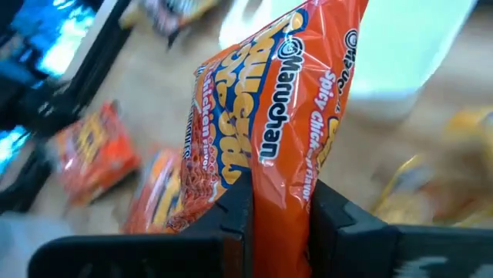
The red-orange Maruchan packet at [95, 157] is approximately 109 millimeters in width.
